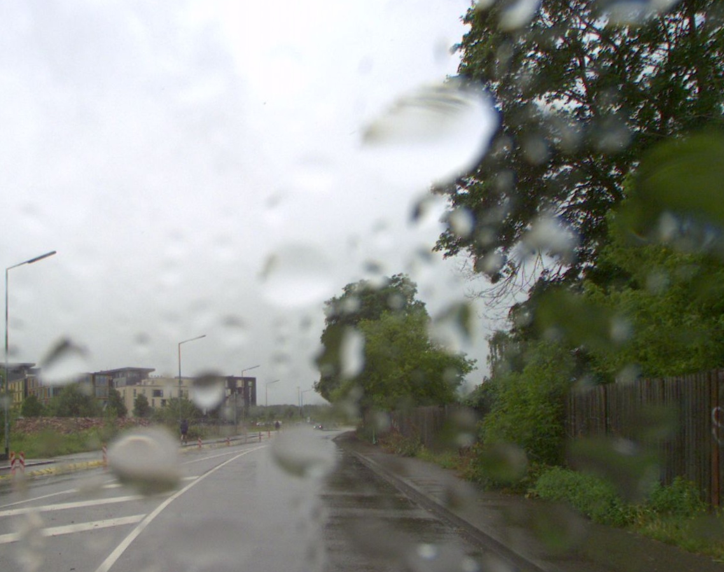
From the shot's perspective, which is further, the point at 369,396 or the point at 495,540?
the point at 369,396

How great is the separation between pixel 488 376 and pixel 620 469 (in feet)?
23.6

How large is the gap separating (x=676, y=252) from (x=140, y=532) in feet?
31.8

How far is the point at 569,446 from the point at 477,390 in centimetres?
477

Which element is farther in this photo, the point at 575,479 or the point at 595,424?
the point at 595,424

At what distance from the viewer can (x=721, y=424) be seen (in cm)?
862

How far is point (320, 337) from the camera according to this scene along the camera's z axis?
202 ft

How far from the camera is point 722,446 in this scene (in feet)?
28.0

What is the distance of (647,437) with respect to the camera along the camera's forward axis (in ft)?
33.4

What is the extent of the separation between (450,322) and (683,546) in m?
34.6

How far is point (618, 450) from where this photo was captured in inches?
428

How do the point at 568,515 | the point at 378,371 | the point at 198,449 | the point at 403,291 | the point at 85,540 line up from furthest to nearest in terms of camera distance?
the point at 403,291, the point at 378,371, the point at 198,449, the point at 568,515, the point at 85,540

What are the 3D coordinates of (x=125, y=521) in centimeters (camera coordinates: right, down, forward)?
(-350, 342, 833)

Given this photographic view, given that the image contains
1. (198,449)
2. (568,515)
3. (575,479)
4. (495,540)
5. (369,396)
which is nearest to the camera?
(495,540)

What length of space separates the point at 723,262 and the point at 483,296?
14.3m

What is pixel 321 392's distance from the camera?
4964 cm

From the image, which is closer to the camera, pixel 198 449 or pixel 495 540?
pixel 495 540

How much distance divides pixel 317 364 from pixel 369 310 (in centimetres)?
584

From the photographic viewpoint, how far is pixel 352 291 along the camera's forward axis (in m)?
51.6

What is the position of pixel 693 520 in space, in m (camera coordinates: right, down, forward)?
(3.82, 2.82, 8.19)

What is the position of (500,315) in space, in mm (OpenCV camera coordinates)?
(5416, 1428, 28521)

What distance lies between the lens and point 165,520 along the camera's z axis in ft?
28.4

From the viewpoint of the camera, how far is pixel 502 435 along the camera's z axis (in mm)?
13769
